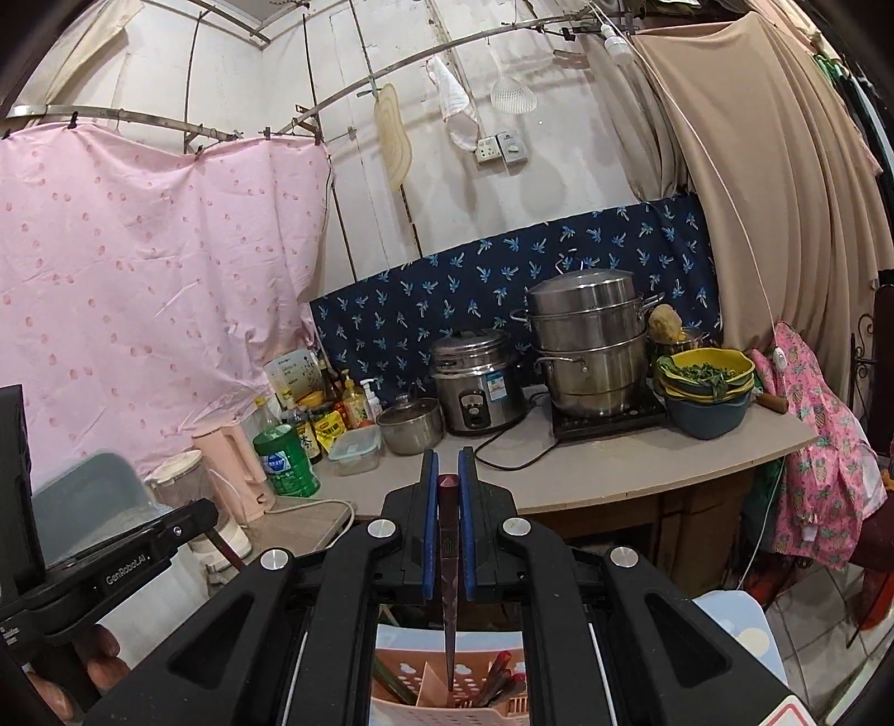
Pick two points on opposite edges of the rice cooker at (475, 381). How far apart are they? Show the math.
Physical span ~ 21.9 cm
Edge pixels: (437, 388), (517, 374)
Span in the image = sqrt((517 - 437)**2 + (388 - 374)**2) = 81 px
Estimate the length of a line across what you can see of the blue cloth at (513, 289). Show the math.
Physical span ~ 50.1 cm
Edge pixels: (501, 234), (534, 382)
Span in the image = sqrt((534 - 501)**2 + (382 - 234)**2) = 152 px
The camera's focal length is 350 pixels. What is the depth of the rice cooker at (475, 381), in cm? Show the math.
Depth = focal length * physical span / span in the image = 350 * 21.9 / 81 = 94.6 cm
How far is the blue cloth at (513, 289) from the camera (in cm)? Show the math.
Depth = focal length * physical span / span in the image = 350 * 50.1 / 152 = 115.4 cm
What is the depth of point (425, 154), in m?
1.088
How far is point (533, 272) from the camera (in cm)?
102.3
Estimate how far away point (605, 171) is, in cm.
96.7
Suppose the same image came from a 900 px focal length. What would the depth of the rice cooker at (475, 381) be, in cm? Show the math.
Depth = focal length * physical span / span in the image = 900 * 21.9 / 81 = 243.3 cm
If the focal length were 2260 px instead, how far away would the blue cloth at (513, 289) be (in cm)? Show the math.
Depth = focal length * physical span / span in the image = 2260 * 50.1 / 152 = 744.9 cm
